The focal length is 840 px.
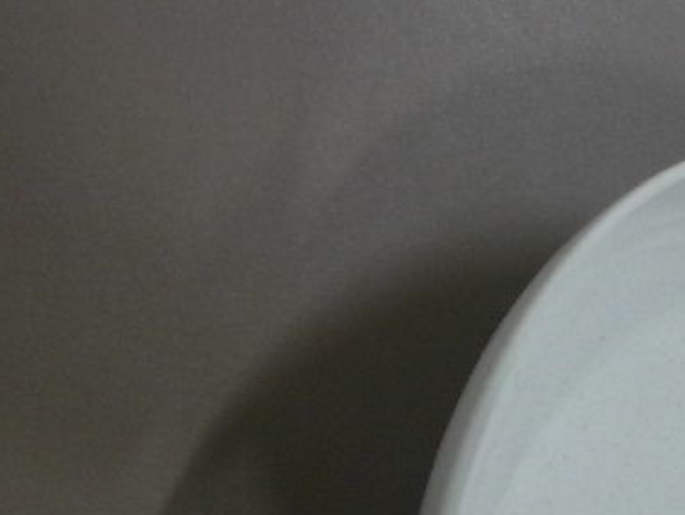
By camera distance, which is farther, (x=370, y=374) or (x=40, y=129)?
(x=370, y=374)

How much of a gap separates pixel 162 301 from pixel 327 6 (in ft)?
0.243

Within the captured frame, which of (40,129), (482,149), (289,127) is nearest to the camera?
(40,129)

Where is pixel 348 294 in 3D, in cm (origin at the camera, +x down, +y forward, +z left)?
(0.8, 18.4, -0.1)

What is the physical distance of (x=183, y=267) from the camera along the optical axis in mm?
169

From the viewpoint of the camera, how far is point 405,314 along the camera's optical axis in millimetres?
189

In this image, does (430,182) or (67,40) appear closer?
(67,40)

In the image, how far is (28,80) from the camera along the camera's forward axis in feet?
0.518

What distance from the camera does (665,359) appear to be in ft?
0.650

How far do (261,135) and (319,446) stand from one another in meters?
0.067

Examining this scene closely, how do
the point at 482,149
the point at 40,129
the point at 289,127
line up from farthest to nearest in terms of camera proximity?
the point at 482,149 > the point at 289,127 > the point at 40,129

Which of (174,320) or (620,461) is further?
(620,461)

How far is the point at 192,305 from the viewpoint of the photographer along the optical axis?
0.557 ft

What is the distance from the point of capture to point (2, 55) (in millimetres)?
156

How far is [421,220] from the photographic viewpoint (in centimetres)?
19.2

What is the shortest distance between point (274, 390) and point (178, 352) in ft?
0.072

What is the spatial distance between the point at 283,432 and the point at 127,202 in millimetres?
57

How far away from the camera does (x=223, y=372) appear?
17.2 cm

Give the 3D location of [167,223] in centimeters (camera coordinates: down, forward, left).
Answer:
(-0.7, 16.8, 3.5)

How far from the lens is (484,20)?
20.2 cm

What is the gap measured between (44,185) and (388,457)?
3.60 inches

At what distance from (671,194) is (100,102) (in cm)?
12.1

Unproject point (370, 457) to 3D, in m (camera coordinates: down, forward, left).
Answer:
(0.043, 0.184, -0.006)
